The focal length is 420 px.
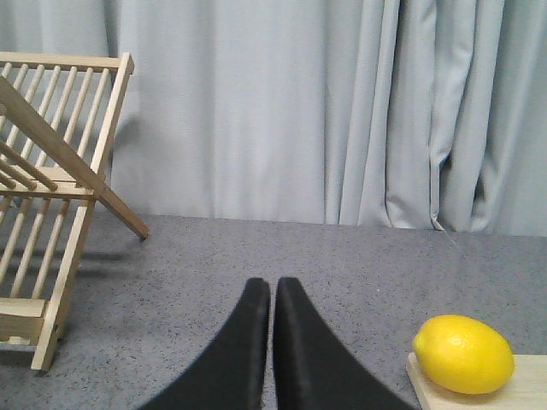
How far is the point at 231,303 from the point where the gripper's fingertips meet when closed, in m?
0.418

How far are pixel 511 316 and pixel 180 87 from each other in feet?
1.824

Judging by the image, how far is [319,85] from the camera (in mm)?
664

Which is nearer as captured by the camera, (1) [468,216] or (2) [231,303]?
(2) [231,303]

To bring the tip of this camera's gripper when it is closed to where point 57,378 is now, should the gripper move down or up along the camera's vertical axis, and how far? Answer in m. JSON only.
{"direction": "down", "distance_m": 0.146}

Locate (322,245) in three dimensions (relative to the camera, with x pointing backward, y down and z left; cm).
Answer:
(-66.7, 9.1, -7.7)

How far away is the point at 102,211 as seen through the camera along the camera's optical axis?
0.742 m

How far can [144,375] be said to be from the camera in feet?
1.332

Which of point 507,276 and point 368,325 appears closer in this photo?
point 368,325

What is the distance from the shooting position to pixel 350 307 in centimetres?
52.3

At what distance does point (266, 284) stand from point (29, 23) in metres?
0.722

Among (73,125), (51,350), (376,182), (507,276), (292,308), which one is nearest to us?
(292,308)

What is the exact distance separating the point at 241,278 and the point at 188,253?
10.4cm

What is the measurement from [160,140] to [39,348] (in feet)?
1.207

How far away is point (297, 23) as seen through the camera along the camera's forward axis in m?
0.623

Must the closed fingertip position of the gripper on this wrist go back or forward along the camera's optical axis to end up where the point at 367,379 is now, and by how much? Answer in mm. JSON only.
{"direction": "back", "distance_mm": 46}

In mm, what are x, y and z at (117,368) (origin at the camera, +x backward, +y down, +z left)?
(-412, 175, 152)

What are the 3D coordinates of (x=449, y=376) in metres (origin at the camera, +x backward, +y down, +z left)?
(-0.357, 0.158, -0.147)

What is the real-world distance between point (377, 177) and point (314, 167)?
0.104 metres

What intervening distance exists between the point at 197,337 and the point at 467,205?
1.639ft

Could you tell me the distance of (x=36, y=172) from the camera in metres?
0.419

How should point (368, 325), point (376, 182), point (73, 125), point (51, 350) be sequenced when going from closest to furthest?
1. point (51, 350)
2. point (368, 325)
3. point (73, 125)
4. point (376, 182)

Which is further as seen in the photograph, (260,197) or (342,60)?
(260,197)

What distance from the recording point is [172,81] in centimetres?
65.5

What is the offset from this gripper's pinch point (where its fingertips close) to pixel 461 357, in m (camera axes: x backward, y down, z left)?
(-0.235, 0.107, -0.155)

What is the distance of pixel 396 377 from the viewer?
16.49 inches

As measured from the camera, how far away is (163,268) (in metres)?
0.582
